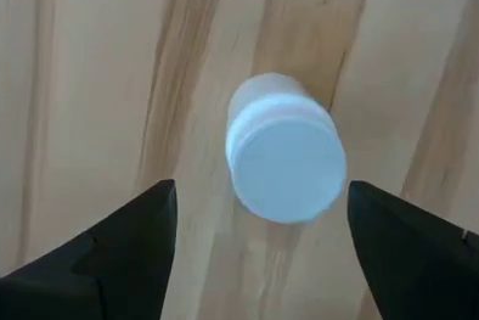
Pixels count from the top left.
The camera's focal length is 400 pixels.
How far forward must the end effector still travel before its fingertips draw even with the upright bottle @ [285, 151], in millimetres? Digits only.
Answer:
23
